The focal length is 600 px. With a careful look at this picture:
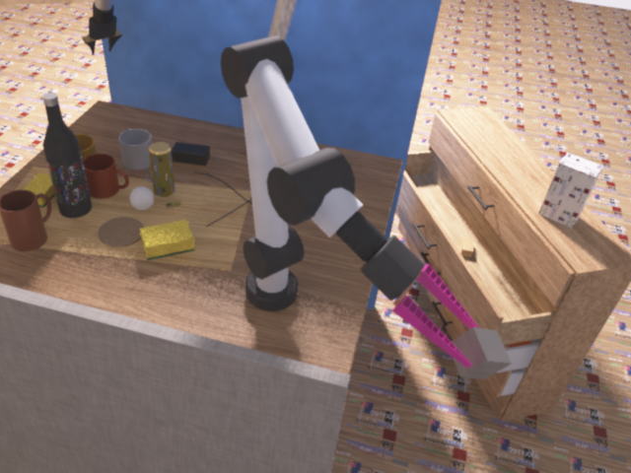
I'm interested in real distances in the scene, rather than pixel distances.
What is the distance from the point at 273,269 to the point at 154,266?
0.31 m

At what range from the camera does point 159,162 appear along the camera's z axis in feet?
4.63

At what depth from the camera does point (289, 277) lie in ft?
4.13

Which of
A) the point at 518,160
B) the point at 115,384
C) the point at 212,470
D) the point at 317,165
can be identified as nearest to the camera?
the point at 317,165

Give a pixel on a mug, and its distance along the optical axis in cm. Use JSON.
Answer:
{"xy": [105, 178], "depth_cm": 142.8}

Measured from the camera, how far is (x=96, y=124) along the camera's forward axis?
1.72 m

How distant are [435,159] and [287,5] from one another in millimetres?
990

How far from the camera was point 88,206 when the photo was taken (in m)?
1.41

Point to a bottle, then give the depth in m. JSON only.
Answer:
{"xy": [64, 163], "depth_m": 1.297}

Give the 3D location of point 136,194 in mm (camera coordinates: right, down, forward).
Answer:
(-426, -100, 1402)

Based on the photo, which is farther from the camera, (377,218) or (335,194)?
(377,218)

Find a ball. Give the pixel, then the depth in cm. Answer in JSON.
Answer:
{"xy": [141, 198], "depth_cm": 140.2}

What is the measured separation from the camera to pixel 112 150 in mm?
1626

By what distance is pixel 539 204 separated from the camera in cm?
169.9

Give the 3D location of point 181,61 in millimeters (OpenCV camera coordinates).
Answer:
(-401, -525, 1774)

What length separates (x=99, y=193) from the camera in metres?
1.45

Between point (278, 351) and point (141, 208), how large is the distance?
52.2 centimetres

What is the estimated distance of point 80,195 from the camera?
136.9 centimetres

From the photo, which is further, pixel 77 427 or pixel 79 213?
pixel 79 213

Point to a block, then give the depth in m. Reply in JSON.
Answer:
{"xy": [481, 353], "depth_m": 0.786}

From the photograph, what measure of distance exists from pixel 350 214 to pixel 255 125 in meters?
0.31
